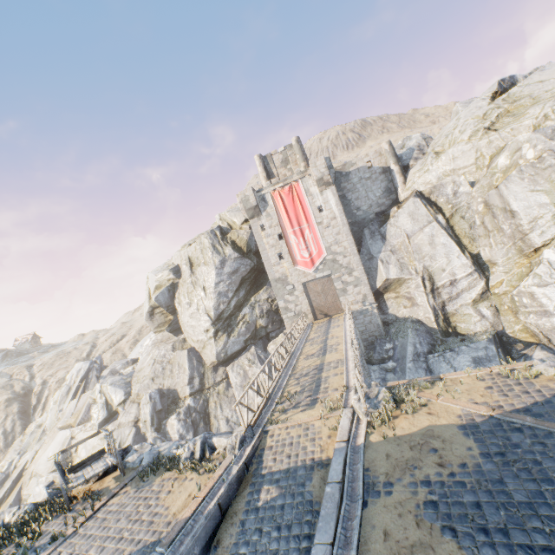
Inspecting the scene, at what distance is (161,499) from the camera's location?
26.6 feet

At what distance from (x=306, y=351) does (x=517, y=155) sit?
1957 cm

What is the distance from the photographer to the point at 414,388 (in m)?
9.42

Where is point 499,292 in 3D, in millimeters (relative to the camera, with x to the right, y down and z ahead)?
(15818, 1079, 19734)

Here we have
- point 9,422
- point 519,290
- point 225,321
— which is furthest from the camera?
point 9,422

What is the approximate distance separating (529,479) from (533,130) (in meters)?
24.2

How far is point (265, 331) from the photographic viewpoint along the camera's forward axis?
2983 cm

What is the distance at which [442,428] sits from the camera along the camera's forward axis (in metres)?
7.09

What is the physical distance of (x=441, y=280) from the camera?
22.7 m

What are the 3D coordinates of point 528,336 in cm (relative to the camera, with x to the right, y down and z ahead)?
(1628, 385, 1800)

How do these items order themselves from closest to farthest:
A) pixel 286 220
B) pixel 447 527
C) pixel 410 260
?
pixel 447 527
pixel 410 260
pixel 286 220

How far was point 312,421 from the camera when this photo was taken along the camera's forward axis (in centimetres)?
945

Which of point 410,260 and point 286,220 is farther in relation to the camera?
point 286,220

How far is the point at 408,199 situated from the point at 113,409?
1487 inches

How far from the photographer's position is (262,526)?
6.66 metres

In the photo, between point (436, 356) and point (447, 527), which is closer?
point (447, 527)

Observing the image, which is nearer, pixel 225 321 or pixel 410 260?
pixel 410 260

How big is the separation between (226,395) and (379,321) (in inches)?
663

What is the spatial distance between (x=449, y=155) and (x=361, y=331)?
17151 mm

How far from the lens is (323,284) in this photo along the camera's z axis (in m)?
27.3

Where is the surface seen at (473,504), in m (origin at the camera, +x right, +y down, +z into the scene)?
(3.52, 4.06, 4.97)

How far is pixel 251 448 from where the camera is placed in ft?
29.4

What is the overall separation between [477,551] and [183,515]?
627 cm
